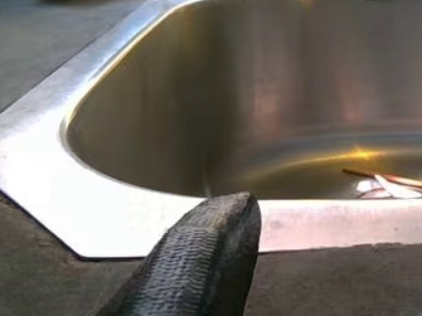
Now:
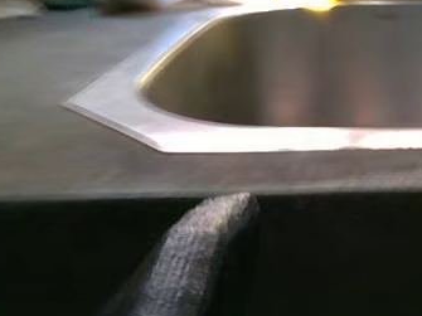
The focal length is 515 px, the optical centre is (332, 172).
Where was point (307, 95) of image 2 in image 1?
[290, 90]
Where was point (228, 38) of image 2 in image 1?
[194, 29]
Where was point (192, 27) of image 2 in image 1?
[149, 18]
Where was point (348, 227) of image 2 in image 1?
out of view
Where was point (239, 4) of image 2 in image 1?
out of view
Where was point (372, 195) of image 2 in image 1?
out of view
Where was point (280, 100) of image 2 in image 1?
[259, 97]
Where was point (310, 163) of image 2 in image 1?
[308, 283]
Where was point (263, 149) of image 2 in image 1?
hidden
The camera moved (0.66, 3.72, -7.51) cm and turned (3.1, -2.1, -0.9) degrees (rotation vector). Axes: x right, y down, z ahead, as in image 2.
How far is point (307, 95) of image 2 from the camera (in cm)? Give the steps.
Match in image 1: (290, 90)
Lens distortion: small
Without the rotation = (290, 90) rotated by (-3.1, 2.1, 0.9) degrees = (310, 118)
Parallax in y = 118 - 95 = 23 px
Pixels from centre = 118 - 172 = -54 px
Depth = (focal length · move down - pixels from centre · move ahead) / parallax = (515 · 3.72 - (-54) · (-7.51)) / 23 = (1915.8 - 405.54) / 23 = 1510.26 / 23 = 65.7 cm
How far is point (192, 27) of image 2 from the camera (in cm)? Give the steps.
Match in image 1: (149, 18)
Lens distortion: small
Without the rotation = (149, 18) rotated by (-3.1, 2.1, 0.9) degrees = (175, 47)
Parallax in y = 47 - 27 = 20 px
Pixels from centre = 47 - 172 = -125 px
Depth = (focal length · move down - pixels from centre · move ahead) / parallax = (515 · 3.72 - (-125) · (-7.51)) / 20 = (1915.8 - 938.75) / 20 = 977.05 / 20 = 48.9 cm
